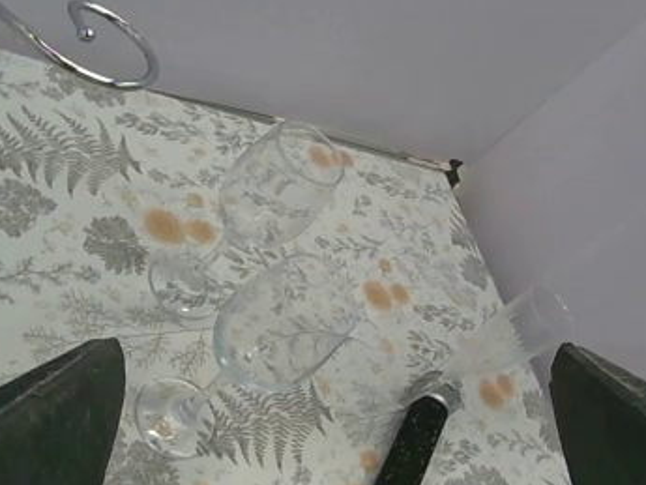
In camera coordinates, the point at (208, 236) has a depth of 28.5 in.
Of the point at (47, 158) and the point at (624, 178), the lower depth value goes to the point at (47, 158).
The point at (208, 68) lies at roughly 32.6 in from the camera.
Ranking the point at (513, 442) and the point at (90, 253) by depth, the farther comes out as the point at (513, 442).
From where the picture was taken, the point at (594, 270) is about 37.4 in away.
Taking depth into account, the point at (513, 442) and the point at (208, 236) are 16.6 in apart.
